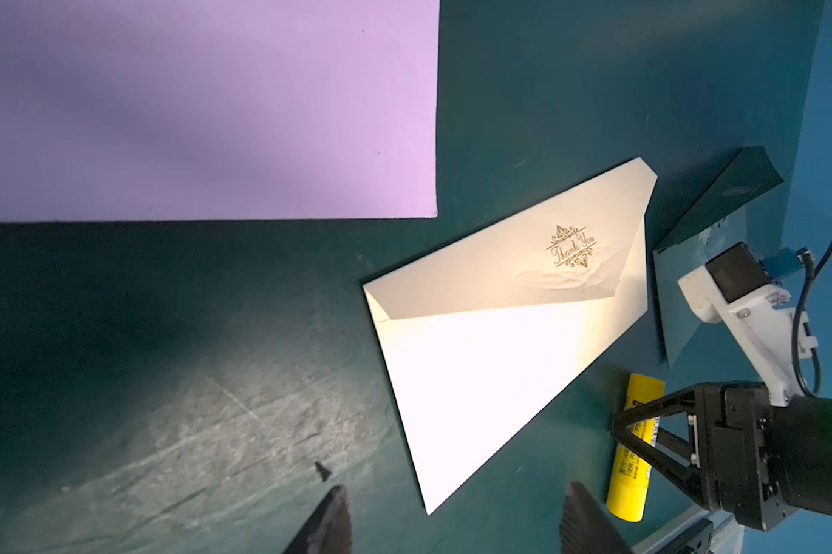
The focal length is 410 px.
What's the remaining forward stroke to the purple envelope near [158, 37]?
About 5.6 centimetres.

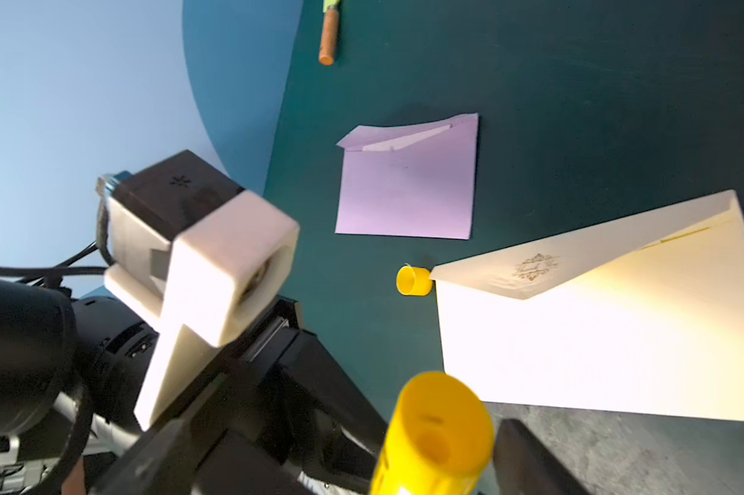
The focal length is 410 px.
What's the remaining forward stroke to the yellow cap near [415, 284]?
About 25.9 centimetres.

